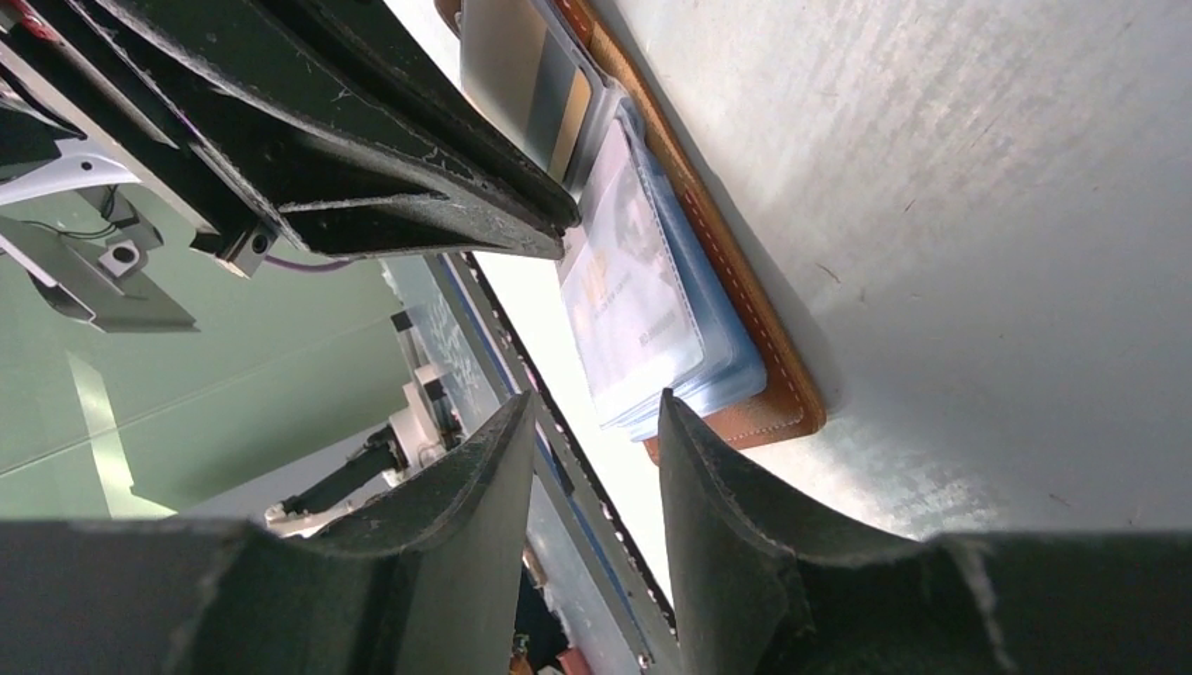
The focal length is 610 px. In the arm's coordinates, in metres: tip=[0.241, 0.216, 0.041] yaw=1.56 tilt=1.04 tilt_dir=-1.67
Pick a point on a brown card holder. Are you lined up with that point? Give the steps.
Brown card holder: at (776, 415)
Going straight down, the gripper lands at: (655, 377)
Offset right in the image ≈ 0.030 m
Offset up in the image ≈ 0.010 m (measured in the arm's xy plane; from this camera angle, the point appears below the landing spot)
Image right, in the arm's axes = (cos(yaw), sin(yaw)) = (cos(1.56), sin(1.56)) = (0.011, 1.000)
Image up, in the arm's axes = (-sin(yaw), cos(yaw)) = (-1.000, 0.011)
Move = offset right × image right + offset up × image up = 0.030 × (0.011, 1.000) + 0.010 × (-1.000, 0.011) = (-0.010, 0.030) m
Goal = tip + move = (0.241, 0.216) + (-0.010, 0.030) = (0.231, 0.246) m
Length of the move = √((-0.010)² + 0.030²) = 0.032 m
Lined up (within 0.02 m)? 0.032 ≥ 0.02, so no
